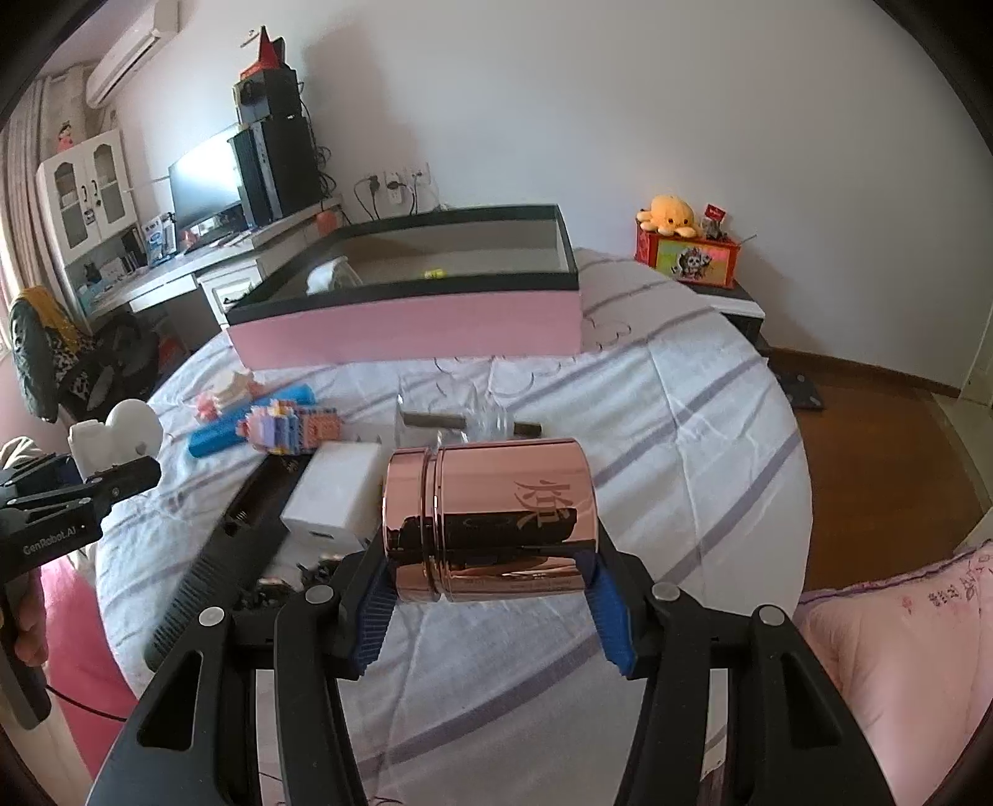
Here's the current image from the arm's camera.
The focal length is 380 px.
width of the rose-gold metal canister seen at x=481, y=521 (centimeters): 5.2
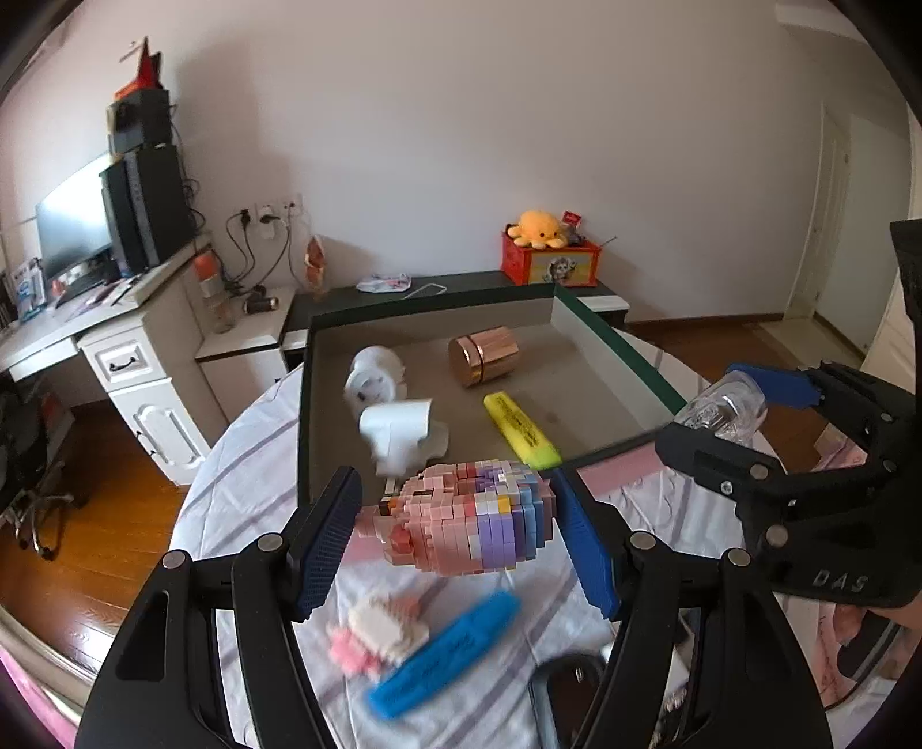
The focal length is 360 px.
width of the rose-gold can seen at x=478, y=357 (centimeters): 4.3
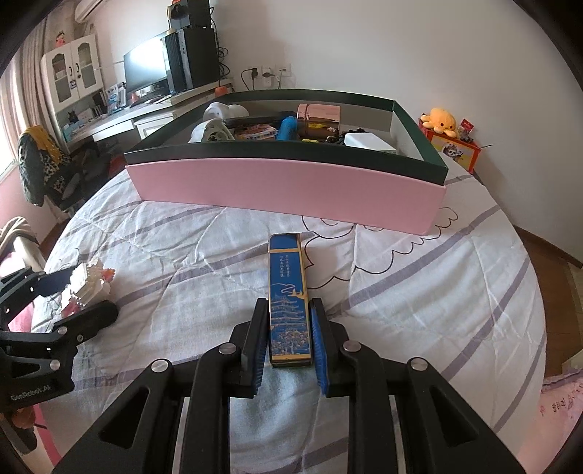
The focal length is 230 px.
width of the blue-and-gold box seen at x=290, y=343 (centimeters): 1.9
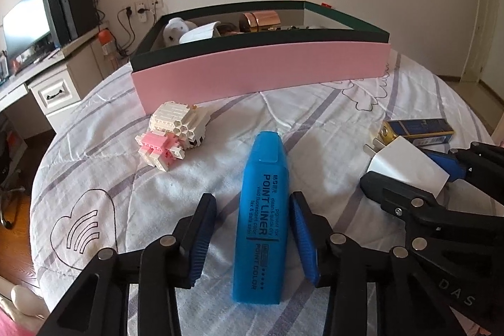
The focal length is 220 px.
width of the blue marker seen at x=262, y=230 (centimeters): 2.4
